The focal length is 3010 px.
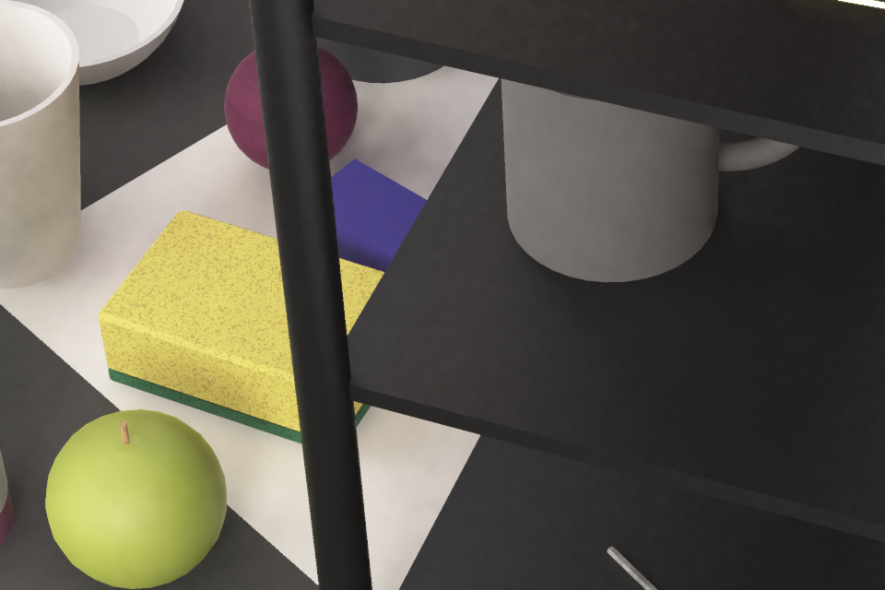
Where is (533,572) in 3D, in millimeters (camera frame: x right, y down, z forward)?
(34, 103, 1118)

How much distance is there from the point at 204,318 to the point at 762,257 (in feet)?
0.86

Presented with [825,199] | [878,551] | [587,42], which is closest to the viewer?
[587,42]

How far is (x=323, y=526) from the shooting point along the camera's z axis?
3.347ft

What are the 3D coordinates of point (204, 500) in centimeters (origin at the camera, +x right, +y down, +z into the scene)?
(-8.7, 7.5, 110.2)

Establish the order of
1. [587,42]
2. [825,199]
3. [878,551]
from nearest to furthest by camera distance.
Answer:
[587,42] < [825,199] < [878,551]

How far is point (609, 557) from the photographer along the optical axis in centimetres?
112.2

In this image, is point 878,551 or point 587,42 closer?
point 587,42

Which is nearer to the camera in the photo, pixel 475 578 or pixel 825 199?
pixel 825 199

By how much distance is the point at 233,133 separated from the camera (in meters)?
1.27

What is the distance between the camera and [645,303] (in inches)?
39.26

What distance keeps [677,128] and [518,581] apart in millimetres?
224

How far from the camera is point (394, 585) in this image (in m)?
1.13

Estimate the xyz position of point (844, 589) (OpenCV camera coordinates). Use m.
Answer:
(0.148, 0.108, 1.105)

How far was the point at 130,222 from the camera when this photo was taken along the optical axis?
127.5cm

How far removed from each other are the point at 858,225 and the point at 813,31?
17.7 cm

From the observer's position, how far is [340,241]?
1.22 meters

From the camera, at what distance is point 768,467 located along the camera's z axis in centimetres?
94.3

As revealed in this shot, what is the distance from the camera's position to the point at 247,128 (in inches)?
49.62

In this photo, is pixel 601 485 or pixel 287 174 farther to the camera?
pixel 601 485

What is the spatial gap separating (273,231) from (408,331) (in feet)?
0.93

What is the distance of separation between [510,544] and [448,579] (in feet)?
0.09

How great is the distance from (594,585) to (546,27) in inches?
12.33
